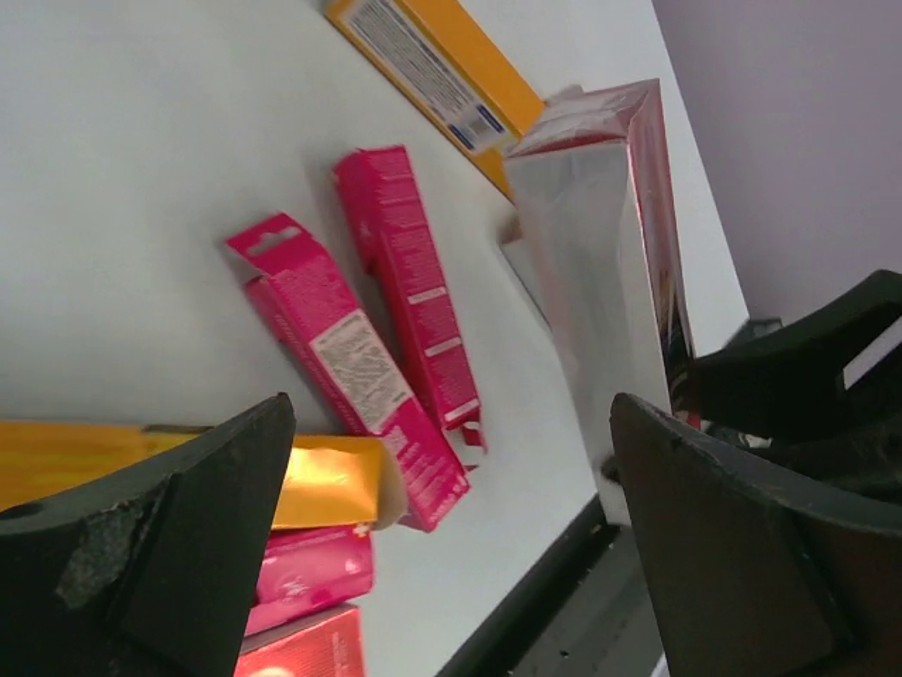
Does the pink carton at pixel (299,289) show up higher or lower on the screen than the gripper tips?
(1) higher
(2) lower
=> (1)
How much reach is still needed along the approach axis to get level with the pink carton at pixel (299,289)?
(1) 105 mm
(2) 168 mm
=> (1)
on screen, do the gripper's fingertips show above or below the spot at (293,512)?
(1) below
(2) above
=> (2)
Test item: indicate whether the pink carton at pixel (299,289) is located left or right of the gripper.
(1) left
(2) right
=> (1)
